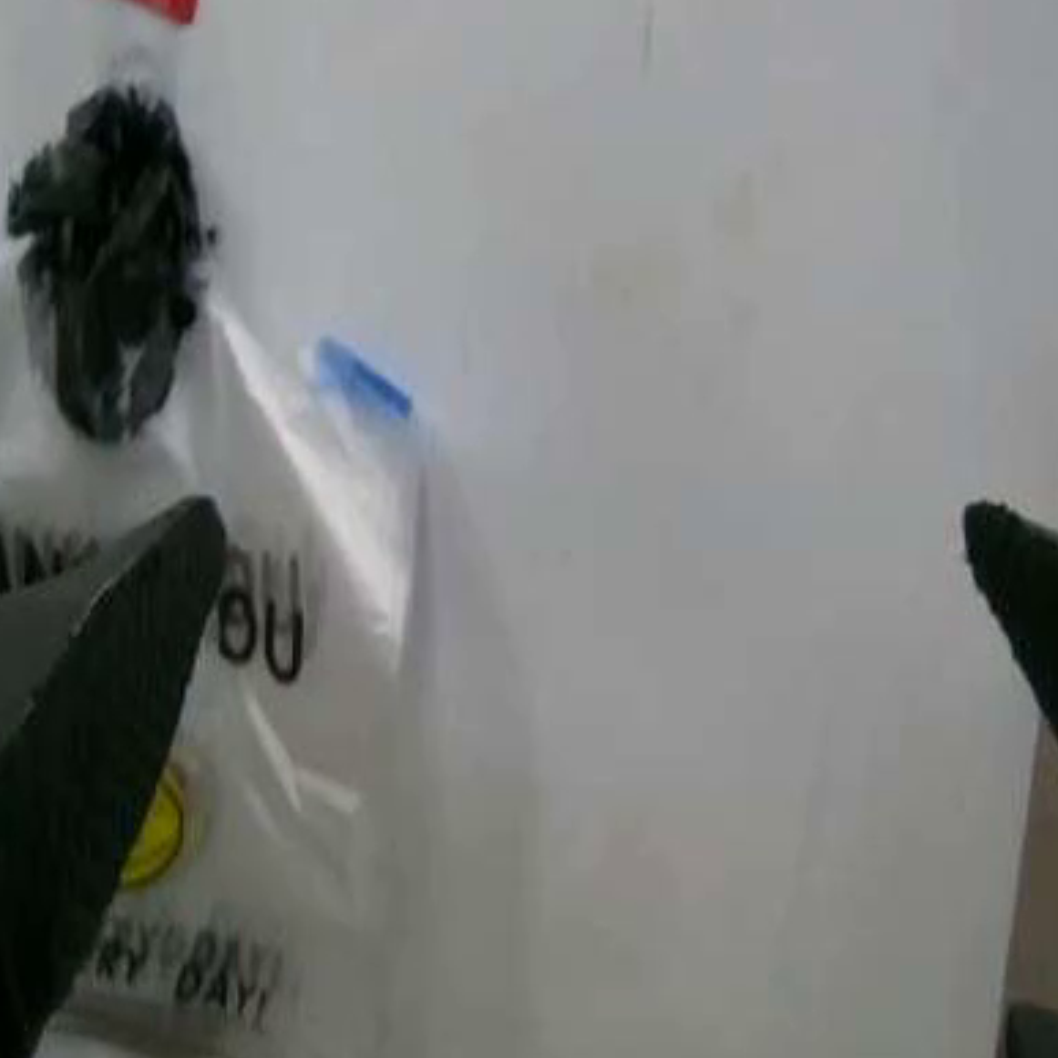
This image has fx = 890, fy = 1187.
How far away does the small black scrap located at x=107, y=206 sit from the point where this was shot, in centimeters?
Close to 42.0 centimeters.
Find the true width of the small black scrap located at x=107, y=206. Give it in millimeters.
It measures about 92 millimeters.
